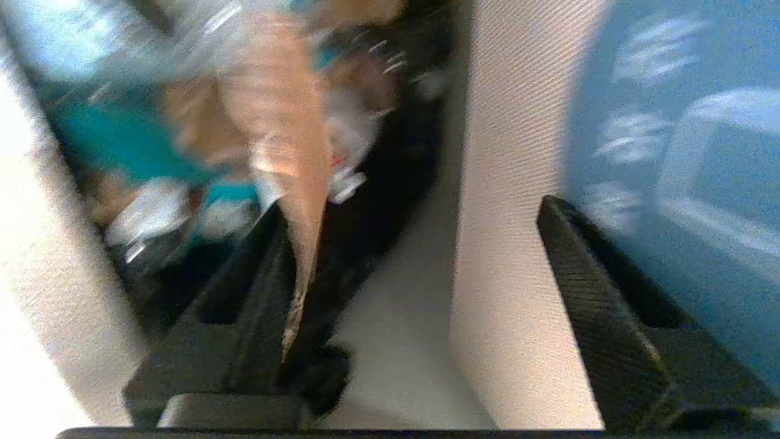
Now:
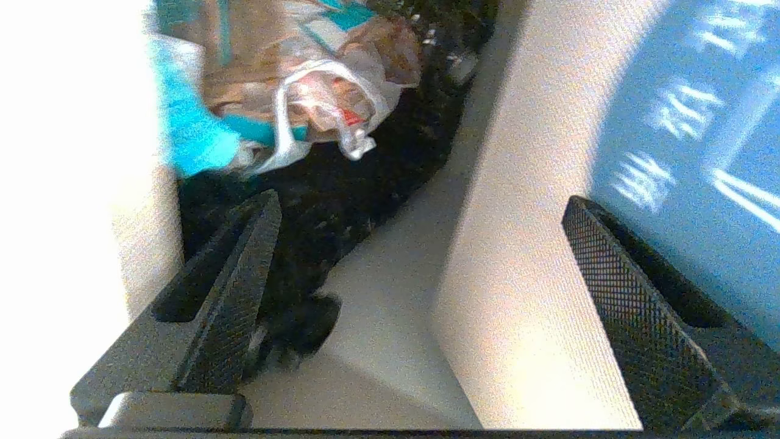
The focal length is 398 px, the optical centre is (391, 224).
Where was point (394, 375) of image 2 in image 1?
[420, 412]
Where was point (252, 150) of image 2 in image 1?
[241, 210]
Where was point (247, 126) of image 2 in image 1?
[233, 192]
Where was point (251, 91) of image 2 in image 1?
[229, 155]
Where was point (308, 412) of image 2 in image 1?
out of view
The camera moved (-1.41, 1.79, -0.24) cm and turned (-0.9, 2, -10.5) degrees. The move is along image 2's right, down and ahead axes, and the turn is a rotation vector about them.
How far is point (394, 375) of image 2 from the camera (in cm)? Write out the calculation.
Same point in image 1: (420, 412)
Lens distortion: small
With the camera's turn undone = (420, 412) rotated by (0.9, -2, 10.5) degrees = (372, 405)
Parallax in y = 405 − 375 = 30 px
Pixels from centre = 405 − 224 = 181 px
Depth = (focal length × move down − pixels from centre × move ahead) ÷ parallax = (398 × 1.79 − 181 × (-0.24)) ÷ 30 = (712.42 − (-43.44)) ÷ 30 = 755.86 ÷ 30 = 25.2 cm
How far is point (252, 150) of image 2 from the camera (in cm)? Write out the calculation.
Same point in image 1: (241, 210)
Lens distortion: small
With the camera's turn undone = (241, 210) rotated by (0.9, -2, 10.5) degrees = (231, 175)
Parallax in y = 175 − 150 = 25 px
Pixels from centre = 175 − 224 = -49 px
Depth = (focal length × move down − pixels from centre × move ahead) ÷ parallax = (398 × 1.79 − (-49) × (-0.24)) ÷ 25 = (712.42 − 11.76) ÷ 25 = 700.66 ÷ 25 = 28.0 cm
